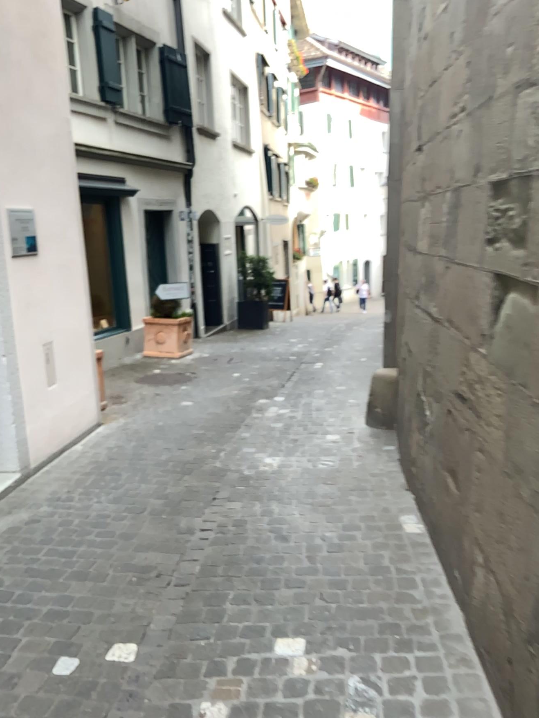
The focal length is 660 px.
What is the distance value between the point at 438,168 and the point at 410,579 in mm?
1862

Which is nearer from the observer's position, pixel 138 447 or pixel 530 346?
pixel 530 346

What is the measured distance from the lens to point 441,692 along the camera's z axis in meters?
2.15

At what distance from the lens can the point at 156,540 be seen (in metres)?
3.42

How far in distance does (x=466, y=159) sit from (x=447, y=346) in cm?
85

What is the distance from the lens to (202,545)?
3.34m

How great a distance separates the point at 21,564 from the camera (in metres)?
3.20

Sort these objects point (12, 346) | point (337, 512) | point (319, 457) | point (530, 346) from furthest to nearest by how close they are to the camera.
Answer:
1. point (319, 457)
2. point (12, 346)
3. point (337, 512)
4. point (530, 346)

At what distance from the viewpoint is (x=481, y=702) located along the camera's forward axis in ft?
6.86

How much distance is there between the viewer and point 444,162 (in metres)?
2.92

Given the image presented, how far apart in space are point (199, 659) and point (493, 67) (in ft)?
7.73

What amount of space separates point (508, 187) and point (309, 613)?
181 cm

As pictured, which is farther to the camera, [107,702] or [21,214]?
[21,214]

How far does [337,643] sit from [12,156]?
3368 millimetres

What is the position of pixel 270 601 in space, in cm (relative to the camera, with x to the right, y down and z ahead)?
(0, 104, 283)

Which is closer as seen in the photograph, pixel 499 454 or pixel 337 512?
pixel 499 454

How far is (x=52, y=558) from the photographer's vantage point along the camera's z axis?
3.26 meters

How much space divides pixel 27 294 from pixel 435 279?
2.64 meters

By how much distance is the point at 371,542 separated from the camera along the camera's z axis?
3.28 m

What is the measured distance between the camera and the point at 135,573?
309cm

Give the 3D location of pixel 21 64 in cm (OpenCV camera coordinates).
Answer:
(-156, -185, 417)

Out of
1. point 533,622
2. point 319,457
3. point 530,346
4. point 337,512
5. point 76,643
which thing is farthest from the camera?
point 319,457

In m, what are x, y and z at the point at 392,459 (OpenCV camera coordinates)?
(0.86, 0.71, 4.59)
